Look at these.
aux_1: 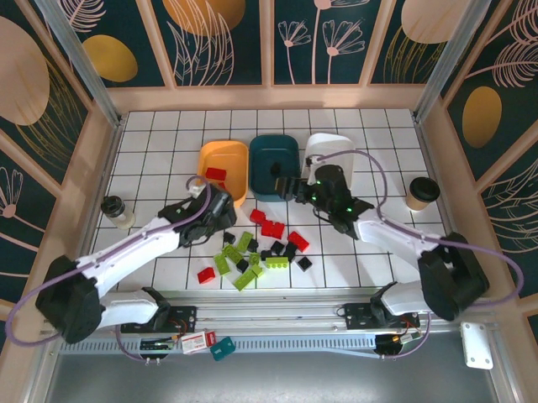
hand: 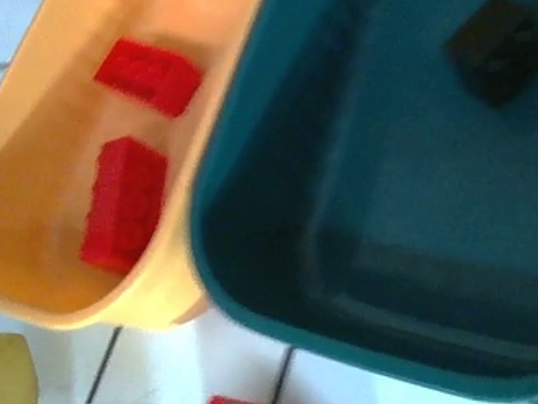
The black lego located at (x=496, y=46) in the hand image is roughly 4 cm across.
